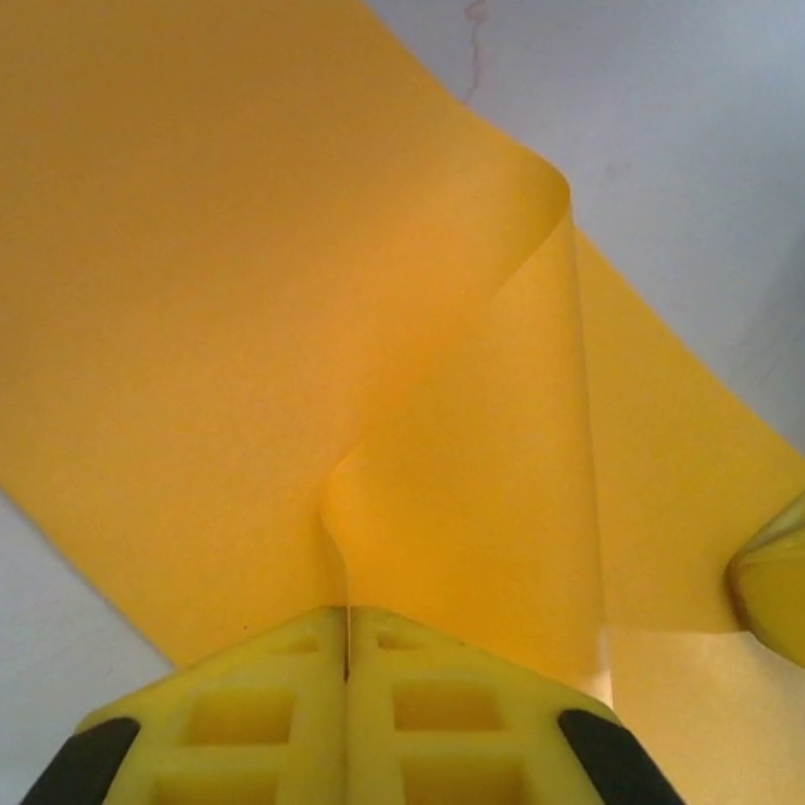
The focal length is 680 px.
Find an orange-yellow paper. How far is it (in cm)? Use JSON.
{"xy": [170, 239], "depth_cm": 10.3}
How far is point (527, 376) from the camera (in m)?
0.114
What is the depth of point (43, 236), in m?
0.098
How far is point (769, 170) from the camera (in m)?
0.137
